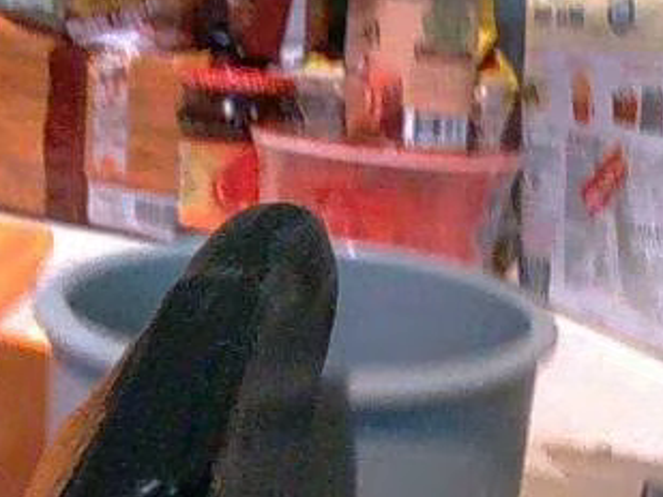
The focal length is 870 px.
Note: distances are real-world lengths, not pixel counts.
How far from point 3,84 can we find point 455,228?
316mm

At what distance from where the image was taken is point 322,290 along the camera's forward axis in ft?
0.340

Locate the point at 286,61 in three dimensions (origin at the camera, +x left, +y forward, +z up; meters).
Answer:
(0.025, 0.498, 0.108)

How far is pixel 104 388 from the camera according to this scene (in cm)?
7.1

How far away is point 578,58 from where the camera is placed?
1.297 ft

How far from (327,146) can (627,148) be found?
5.28 inches

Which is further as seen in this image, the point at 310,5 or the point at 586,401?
the point at 310,5

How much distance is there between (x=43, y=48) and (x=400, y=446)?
0.474 m

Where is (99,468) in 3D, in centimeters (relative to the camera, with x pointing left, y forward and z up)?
(1.5, 6.3, -1.5)

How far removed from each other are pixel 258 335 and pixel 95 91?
480mm

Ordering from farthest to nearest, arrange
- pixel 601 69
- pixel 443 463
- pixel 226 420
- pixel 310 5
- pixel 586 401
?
pixel 310 5, pixel 601 69, pixel 586 401, pixel 443 463, pixel 226 420

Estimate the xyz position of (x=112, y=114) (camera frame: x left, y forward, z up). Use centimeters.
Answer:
(12.5, 52.4, 7.9)

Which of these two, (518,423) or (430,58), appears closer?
(518,423)

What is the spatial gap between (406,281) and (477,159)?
19.1cm

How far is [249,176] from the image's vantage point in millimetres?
456

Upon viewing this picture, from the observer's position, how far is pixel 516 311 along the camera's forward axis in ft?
0.524

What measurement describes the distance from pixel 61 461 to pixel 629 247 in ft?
1.162

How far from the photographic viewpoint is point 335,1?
50.8 centimetres

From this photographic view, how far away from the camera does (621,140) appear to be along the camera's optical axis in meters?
0.377

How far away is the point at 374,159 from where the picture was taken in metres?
0.360

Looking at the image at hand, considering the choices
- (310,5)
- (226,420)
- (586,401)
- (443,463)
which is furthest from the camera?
(310,5)

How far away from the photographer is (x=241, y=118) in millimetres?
453

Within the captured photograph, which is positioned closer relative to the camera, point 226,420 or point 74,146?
point 226,420
